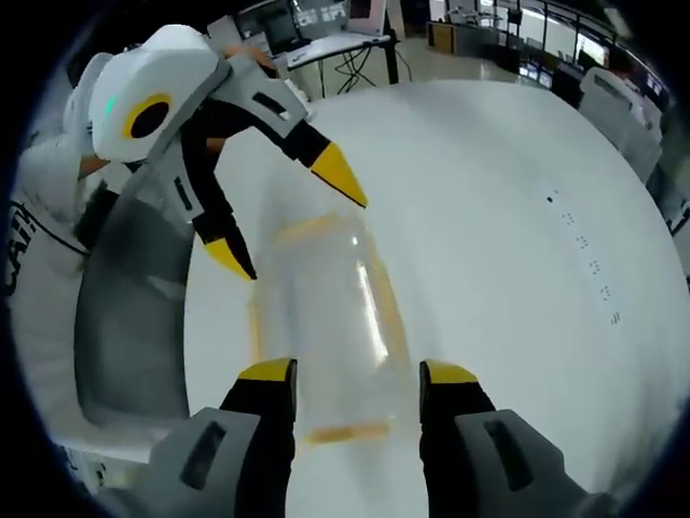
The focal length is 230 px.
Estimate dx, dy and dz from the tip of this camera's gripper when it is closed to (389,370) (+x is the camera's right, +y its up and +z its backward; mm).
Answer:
(23, -49, -74)

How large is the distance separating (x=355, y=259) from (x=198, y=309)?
9.38 inches

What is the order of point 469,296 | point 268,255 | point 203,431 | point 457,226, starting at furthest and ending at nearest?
point 268,255, point 457,226, point 469,296, point 203,431

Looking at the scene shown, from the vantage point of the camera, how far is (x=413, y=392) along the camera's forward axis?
187 mm

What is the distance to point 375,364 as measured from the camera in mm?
207

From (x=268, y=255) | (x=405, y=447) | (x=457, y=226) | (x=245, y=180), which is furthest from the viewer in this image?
(x=245, y=180)

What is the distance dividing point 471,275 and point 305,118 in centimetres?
21.8

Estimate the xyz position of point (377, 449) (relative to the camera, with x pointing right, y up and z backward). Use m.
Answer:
(0.023, -0.180, -0.165)

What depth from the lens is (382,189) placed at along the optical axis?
11.97 inches

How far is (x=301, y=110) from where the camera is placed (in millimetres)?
102

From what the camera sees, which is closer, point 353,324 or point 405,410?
point 405,410

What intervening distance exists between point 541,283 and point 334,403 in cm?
26.7

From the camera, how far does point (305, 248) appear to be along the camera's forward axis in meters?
0.28

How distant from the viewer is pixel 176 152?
0.10m

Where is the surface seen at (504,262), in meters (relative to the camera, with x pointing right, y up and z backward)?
(0.174, 0.000, -0.225)

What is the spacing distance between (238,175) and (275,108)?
0.37 m

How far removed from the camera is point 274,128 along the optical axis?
0.10m

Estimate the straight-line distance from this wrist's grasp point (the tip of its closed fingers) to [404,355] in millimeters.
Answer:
93

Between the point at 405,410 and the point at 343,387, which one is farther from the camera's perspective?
the point at 343,387

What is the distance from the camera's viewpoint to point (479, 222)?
0.831 feet

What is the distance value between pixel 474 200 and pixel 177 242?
50.4cm

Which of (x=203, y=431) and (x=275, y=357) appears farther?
(x=275, y=357)

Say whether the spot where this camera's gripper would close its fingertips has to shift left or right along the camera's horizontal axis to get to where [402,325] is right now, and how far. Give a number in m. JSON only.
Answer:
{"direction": "right", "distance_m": 0.037}

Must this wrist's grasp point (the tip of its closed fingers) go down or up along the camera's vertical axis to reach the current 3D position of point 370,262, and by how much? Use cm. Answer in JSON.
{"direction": "up", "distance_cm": 5.5}

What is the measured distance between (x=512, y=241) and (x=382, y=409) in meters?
0.24

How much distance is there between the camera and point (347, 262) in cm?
26.2

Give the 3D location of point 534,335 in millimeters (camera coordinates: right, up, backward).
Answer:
(194, -79, -181)
